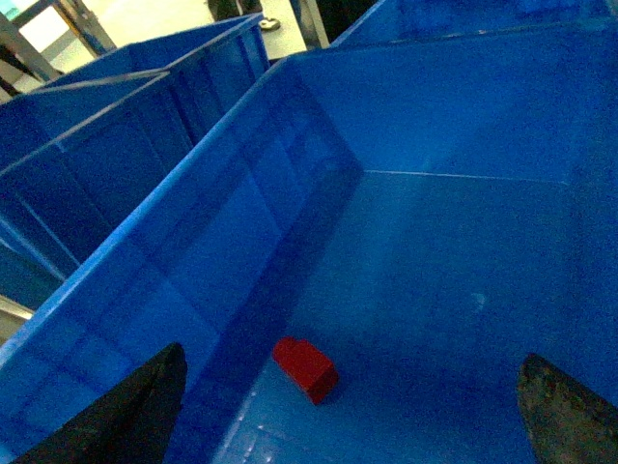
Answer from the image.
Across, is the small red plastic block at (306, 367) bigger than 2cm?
yes
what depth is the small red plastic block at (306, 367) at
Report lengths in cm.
Depth: 33.1cm.
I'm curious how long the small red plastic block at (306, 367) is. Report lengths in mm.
64mm end to end.
